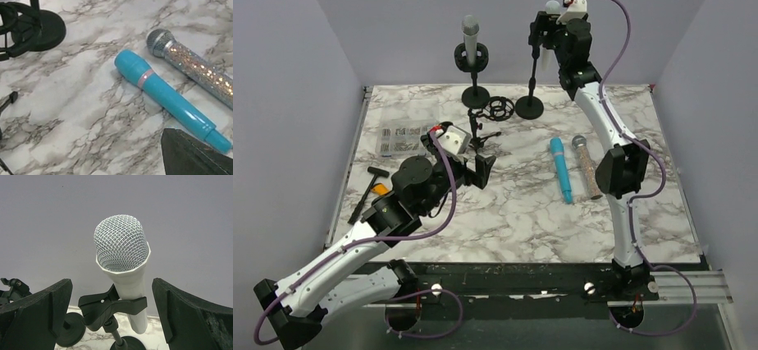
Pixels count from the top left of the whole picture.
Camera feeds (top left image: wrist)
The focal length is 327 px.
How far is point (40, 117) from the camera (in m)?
0.536
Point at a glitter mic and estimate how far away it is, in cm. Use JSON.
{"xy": [206, 76], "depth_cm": 55.7}
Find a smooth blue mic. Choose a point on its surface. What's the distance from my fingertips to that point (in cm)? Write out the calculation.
Where the fingertips would meet: at (73, 137), depth ≈ 14.9 cm
Smooth blue mic: at (172, 101), depth ≈ 52.3 cm
Ahead = object depth - fingertip depth = 52.3 - 14.9 = 37.4 cm
Right of the fingertips ≈ 14.4 cm
Down from the fingertips ≈ -1.1 cm
Total distance = √(ahead² + right² + down²) = √(37.4² + 14.4² + (-1.1)²) = 40.1 cm
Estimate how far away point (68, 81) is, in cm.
58.2
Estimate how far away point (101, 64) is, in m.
0.606
